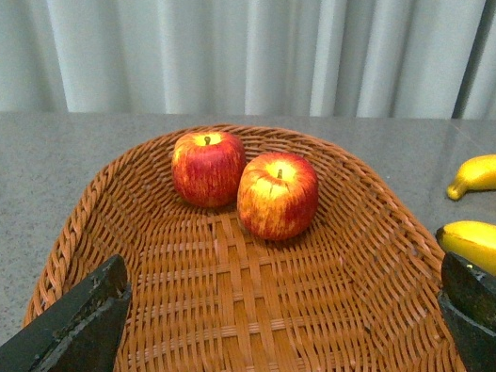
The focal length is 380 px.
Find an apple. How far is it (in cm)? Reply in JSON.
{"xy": [278, 193], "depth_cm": 28.7}
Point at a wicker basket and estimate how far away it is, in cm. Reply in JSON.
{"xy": [326, 313], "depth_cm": 25.9}
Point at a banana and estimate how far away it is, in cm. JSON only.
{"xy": [493, 171], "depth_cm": 41.2}
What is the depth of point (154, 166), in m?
0.366
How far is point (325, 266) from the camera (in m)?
0.299
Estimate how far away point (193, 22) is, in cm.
57.7
